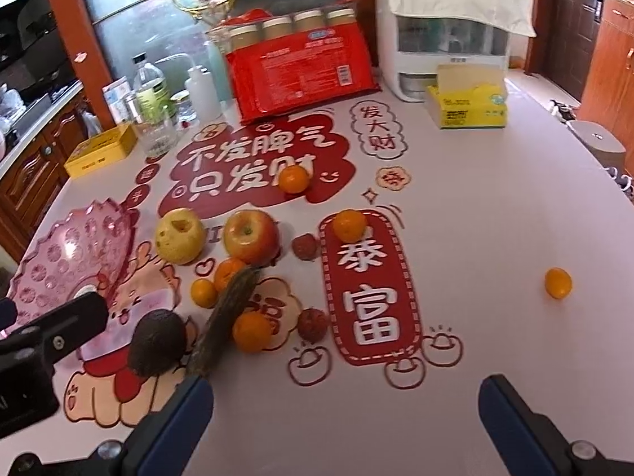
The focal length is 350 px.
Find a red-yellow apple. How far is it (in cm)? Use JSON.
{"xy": [248, 234], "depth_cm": 37.4}
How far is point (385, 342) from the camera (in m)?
0.337
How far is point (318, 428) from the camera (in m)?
0.292
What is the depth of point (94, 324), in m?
0.116
